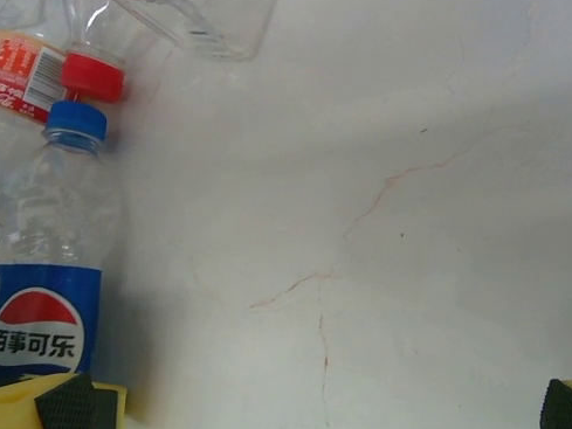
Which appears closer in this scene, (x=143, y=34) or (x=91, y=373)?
(x=91, y=373)

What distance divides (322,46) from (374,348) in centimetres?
13.6

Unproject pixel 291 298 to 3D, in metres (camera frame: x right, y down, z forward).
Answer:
(0.003, 0.035, 0.192)

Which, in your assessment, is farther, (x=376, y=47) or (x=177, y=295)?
(x=177, y=295)

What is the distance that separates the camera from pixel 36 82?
0.879 ft

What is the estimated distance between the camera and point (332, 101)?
0.20 m

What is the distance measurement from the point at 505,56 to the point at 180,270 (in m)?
0.17

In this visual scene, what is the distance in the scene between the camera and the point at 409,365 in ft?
0.52

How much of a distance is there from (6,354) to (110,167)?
0.379 ft

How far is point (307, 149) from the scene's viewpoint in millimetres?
204

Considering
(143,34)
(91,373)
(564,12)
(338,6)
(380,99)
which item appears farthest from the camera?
(143,34)

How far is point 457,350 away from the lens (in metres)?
0.15

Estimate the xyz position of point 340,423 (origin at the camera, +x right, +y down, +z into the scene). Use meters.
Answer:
(0.021, 0.078, 0.167)

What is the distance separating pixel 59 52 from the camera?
27.4 centimetres

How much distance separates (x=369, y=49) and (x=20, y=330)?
20.4 cm

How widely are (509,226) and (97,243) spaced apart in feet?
0.67

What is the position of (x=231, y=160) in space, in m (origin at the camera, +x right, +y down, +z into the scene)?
(-0.027, -0.026, 0.228)

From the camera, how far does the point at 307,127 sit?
207 millimetres

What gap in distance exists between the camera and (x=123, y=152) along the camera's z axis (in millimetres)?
279

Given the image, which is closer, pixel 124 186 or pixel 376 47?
pixel 376 47

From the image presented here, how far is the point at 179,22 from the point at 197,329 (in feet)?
0.49

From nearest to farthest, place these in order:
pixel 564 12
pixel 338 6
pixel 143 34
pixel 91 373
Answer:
1. pixel 564 12
2. pixel 338 6
3. pixel 91 373
4. pixel 143 34

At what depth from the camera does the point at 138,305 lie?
0.797ft
